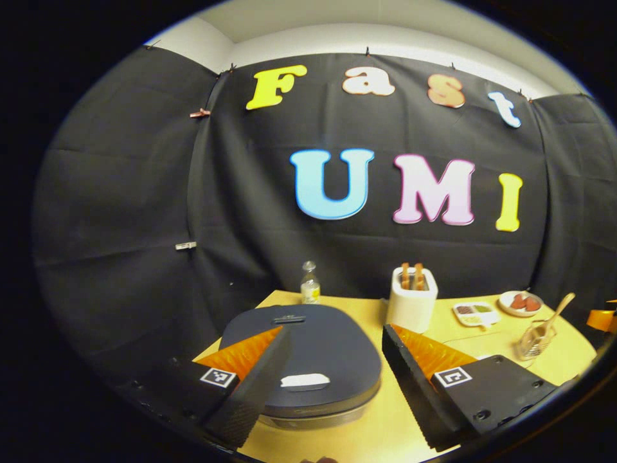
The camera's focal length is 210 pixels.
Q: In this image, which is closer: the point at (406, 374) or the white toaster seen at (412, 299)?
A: The point at (406, 374)
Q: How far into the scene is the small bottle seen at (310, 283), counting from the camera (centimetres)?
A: 67.2 centimeters
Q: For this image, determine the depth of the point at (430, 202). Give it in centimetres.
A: 68.0 centimeters
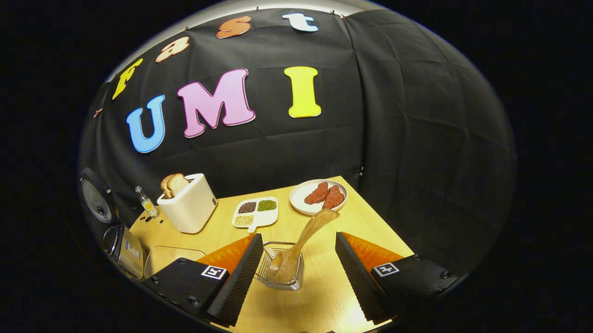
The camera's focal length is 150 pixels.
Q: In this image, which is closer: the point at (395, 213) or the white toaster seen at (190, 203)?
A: The white toaster seen at (190, 203)
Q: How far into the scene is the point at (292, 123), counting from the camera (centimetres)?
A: 65.2 centimeters
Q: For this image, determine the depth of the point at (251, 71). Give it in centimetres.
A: 50.8 centimeters
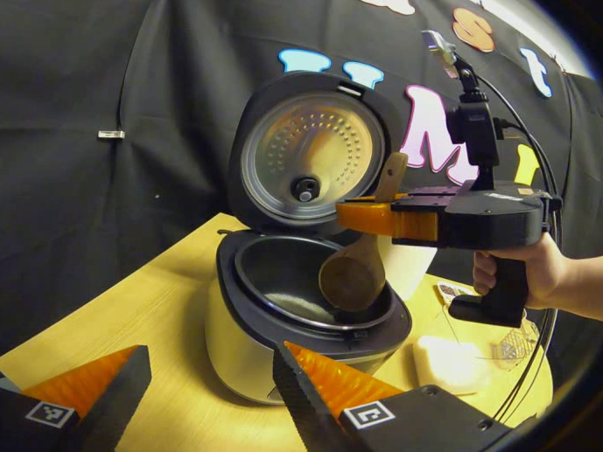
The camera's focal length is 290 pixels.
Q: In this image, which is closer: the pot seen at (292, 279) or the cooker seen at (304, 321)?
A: The cooker
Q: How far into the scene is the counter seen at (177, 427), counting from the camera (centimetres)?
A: 20.7 centimeters
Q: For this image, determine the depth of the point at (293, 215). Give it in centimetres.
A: 41.8 centimeters
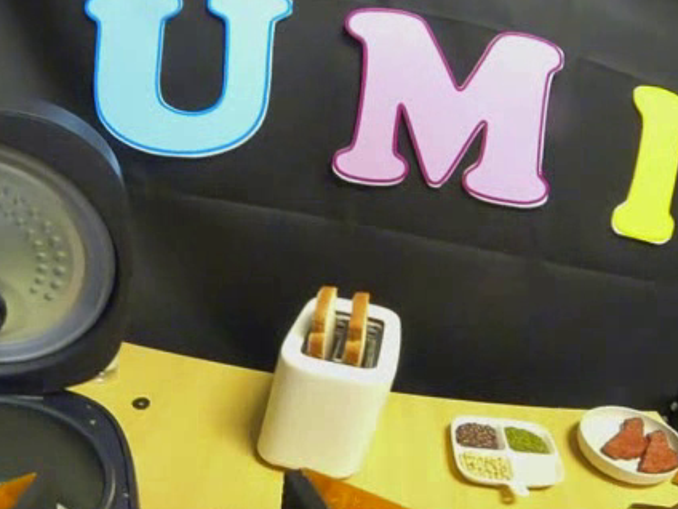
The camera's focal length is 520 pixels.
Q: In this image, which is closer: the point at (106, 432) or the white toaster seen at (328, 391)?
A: The point at (106, 432)
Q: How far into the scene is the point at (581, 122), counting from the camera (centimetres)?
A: 75.6 centimeters
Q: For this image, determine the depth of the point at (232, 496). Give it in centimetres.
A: 48.0 centimeters
